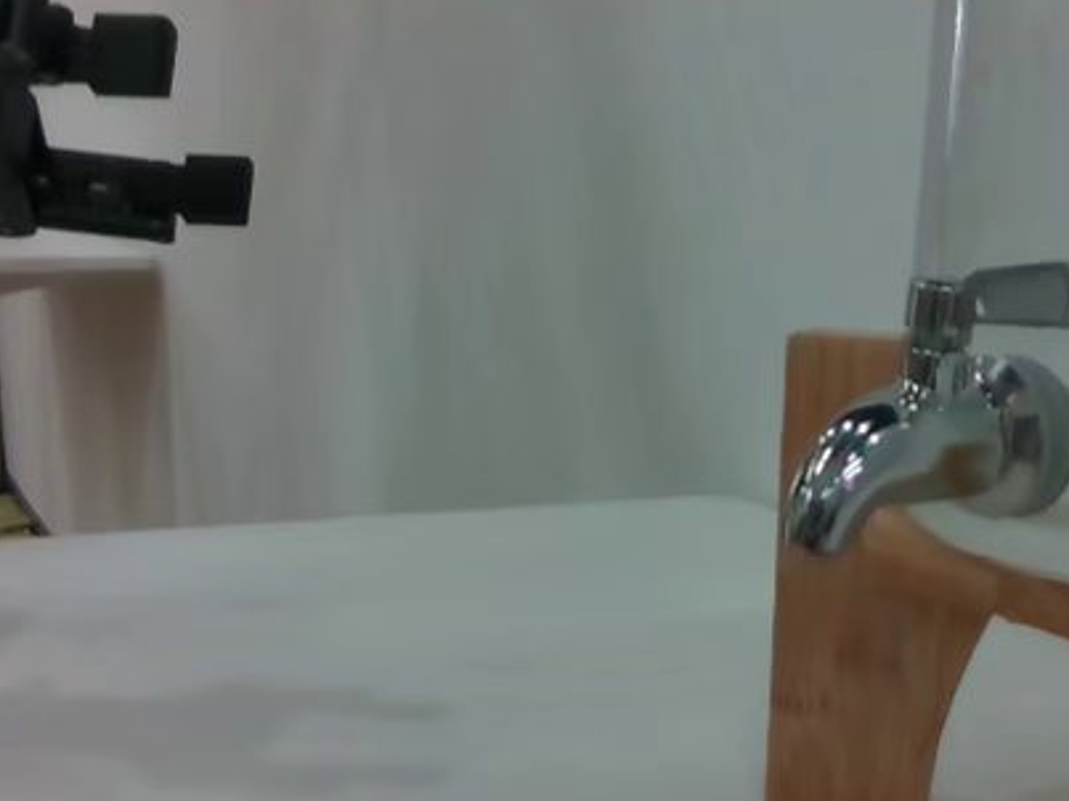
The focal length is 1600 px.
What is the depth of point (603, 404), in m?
1.052
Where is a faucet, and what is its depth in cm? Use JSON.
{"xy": [990, 436], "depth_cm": 32.8}
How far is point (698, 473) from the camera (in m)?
0.952
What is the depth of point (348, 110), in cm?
144.9
